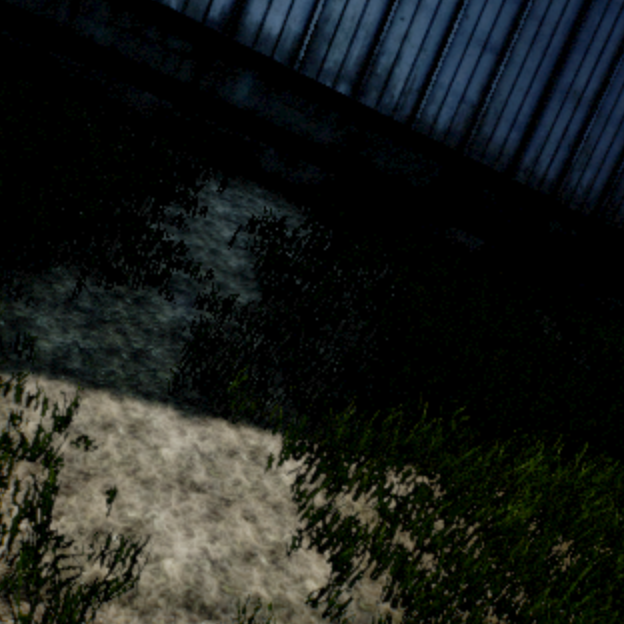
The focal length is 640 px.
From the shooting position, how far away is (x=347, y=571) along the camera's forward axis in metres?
4.39

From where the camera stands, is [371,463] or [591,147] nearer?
[371,463]

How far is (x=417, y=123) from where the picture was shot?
45.6 feet

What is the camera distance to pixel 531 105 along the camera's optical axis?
14622 mm

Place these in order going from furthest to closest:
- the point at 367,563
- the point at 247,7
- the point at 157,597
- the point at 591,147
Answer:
the point at 591,147, the point at 247,7, the point at 367,563, the point at 157,597

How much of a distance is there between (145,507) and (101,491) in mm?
301

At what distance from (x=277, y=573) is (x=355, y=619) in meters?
0.59

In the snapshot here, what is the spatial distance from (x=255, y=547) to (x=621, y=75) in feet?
49.7

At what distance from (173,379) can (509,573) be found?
333cm

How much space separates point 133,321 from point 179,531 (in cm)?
251

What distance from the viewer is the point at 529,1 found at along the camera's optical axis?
13753mm

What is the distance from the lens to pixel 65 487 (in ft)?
13.4

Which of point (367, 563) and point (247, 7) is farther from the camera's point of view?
point (247, 7)

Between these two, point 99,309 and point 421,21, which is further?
point 421,21

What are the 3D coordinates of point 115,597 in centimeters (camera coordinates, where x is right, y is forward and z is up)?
(-107, 353, -155)

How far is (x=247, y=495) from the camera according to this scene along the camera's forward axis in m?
4.80

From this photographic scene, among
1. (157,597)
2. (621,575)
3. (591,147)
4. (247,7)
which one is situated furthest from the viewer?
(591,147)

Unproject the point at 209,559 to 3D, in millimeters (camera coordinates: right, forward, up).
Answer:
(-655, 4122, -1569)

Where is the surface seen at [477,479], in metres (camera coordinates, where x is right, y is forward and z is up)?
(1.52, 5.90, -1.53)

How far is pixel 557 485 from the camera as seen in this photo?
22.3 ft

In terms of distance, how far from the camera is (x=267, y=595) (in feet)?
13.4

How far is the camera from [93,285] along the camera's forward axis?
21.0 ft

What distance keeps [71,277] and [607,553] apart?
5.75m
